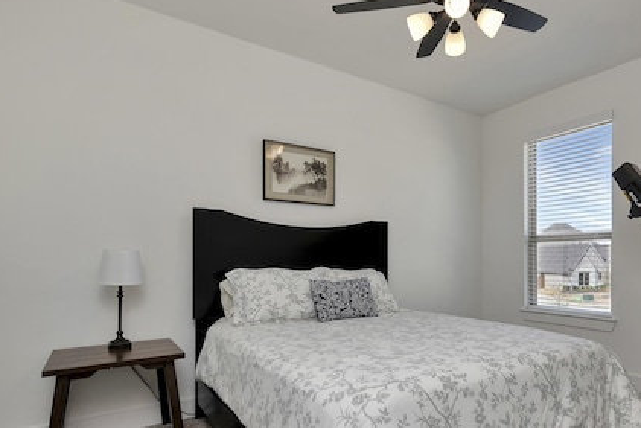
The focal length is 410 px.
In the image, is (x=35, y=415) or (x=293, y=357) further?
(x=35, y=415)

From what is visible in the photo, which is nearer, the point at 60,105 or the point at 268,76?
the point at 60,105

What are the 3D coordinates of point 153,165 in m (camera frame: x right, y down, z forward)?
(-1.04, -0.29, 2.85)

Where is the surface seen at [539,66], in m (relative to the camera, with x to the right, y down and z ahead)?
(1.80, -1.20, 3.21)

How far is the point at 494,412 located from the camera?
130 cm

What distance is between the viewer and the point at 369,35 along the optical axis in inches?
118

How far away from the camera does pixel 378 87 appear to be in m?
3.80

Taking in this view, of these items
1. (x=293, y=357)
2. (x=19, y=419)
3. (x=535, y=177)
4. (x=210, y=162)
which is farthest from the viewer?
(x=535, y=177)

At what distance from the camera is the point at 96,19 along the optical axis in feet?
9.23

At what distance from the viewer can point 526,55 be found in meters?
3.06

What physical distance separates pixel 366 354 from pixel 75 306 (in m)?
1.84

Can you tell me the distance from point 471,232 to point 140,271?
125 inches

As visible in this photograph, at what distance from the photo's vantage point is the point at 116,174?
275 cm

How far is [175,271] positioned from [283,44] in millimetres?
1822

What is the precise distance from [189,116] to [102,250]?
1.03 metres

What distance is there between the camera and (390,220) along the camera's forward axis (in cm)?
374

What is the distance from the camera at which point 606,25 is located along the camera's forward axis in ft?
8.56

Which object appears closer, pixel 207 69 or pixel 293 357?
pixel 293 357

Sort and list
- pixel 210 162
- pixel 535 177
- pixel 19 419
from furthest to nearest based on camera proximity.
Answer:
pixel 535 177 > pixel 210 162 > pixel 19 419

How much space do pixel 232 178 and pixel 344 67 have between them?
4.46 ft

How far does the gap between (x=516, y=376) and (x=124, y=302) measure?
231 centimetres

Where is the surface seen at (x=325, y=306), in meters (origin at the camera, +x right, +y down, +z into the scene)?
(0.04, 0.60, 2.58)

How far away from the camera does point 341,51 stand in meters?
3.25
